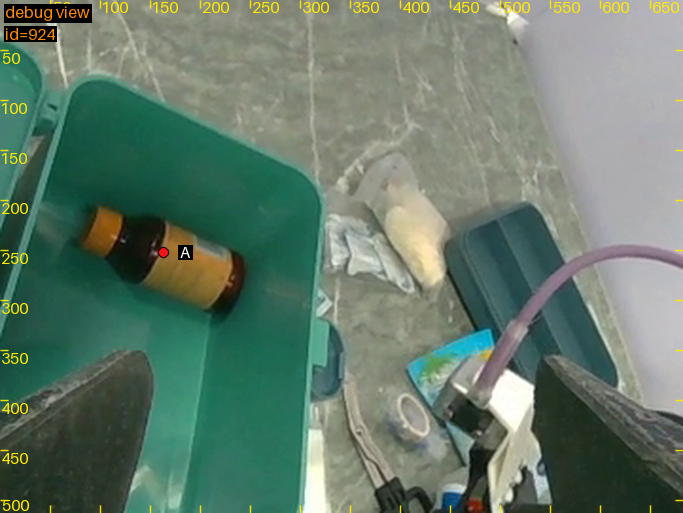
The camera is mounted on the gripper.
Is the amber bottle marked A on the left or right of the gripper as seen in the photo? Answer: Confirmed: left.
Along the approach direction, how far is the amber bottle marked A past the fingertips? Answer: Looks like 22.3 centimeters.
